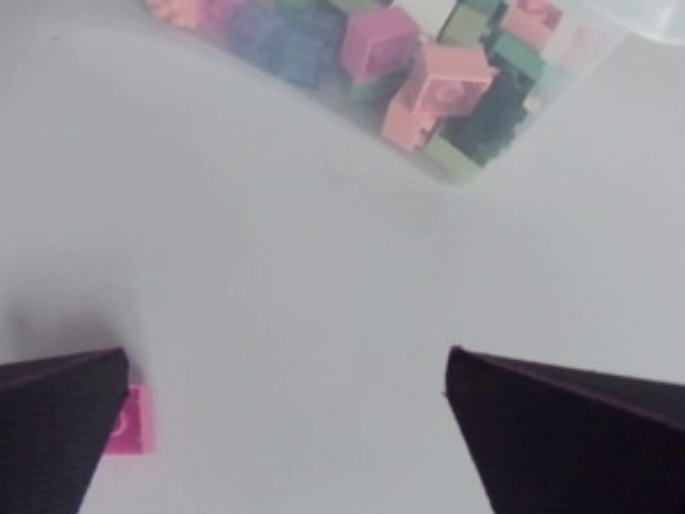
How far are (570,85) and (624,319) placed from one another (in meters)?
0.162

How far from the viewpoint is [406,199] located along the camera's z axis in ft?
0.882

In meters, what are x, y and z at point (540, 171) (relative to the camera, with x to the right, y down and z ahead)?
(0.116, -0.048, 0.285)

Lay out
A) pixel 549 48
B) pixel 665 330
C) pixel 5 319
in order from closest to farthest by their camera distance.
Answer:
pixel 549 48, pixel 5 319, pixel 665 330

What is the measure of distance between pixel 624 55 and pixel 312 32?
0.259 metres

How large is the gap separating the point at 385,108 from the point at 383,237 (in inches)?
2.54

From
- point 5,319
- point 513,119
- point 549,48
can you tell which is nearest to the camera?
point 549,48

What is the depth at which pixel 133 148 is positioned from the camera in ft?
0.858

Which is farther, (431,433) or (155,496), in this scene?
(431,433)

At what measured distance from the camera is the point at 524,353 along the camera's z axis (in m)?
0.249

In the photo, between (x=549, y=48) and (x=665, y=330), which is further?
(x=665, y=330)

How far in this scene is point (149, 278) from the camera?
0.788ft

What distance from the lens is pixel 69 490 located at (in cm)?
7.4

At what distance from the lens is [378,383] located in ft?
0.779

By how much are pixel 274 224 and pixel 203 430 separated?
107mm

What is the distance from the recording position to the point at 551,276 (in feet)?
0.867

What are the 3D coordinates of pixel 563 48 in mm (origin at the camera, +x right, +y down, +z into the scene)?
(70, -63, 142)

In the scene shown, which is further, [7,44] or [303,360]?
[7,44]

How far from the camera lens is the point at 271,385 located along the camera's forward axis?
231 millimetres

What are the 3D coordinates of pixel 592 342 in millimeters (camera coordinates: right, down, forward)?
(136, 47, 255)

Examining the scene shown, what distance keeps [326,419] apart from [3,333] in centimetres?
16.8

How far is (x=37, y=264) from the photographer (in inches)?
9.26
